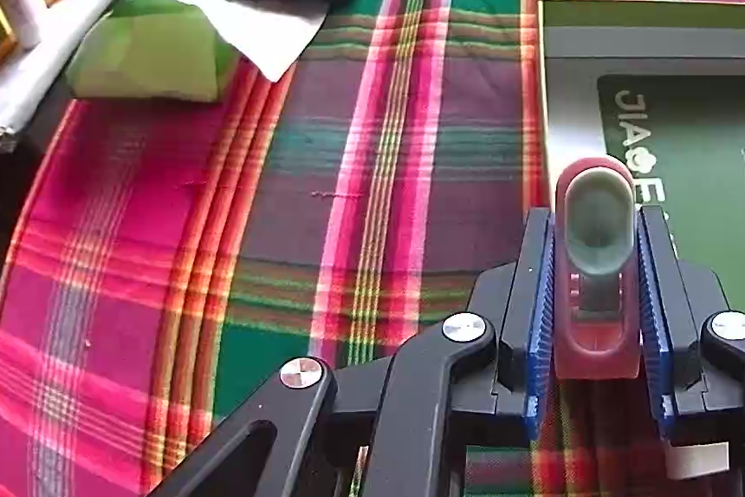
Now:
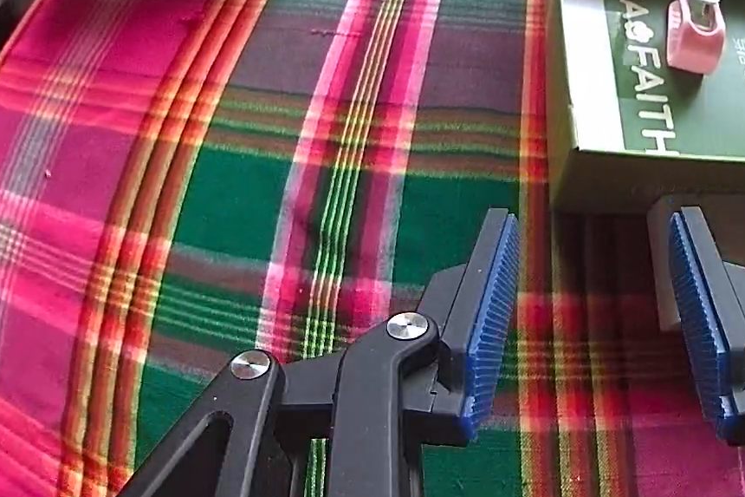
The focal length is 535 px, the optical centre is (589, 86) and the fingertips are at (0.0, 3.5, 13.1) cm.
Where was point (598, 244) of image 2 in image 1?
[606, 401]
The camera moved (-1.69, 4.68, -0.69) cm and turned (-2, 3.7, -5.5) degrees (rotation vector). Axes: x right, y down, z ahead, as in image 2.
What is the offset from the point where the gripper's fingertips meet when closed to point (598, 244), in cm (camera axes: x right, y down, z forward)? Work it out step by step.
Same point in image 1: (606, 401)
Lens distortion: too large to triangulate
Depth ~ 16.3 cm
Right of the camera ~ 0.3 cm
Down from the camera ~ 5.0 cm
From the fingertips = (right, down, depth) - fingertips = (0.3, 5.0, 16.3) - (0.0, 3.5, 13.1) = (0.3, 1.5, 3.2) cm
Would the fingertips close on that exact spot? no
